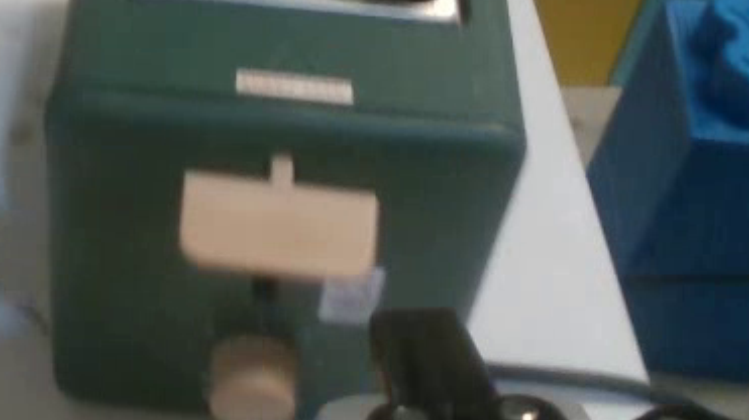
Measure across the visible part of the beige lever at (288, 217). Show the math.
True size ≈ 4.9 cm
Opposite edges: (181, 206), (376, 226)
Apparent size = √((376 - 181)² + (226 - 206)²) = 196 px
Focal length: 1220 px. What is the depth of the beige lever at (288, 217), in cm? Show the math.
Distance = focal length · true size / apparent size = 1220 · 4.9 / 196 = 30.5 cm
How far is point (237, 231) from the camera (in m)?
0.302
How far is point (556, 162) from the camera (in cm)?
51.6
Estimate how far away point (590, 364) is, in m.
0.449
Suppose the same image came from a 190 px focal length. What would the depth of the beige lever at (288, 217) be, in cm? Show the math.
Distance = focal length · true size / apparent size = 190 · 4.9 / 196 = 4.8 cm
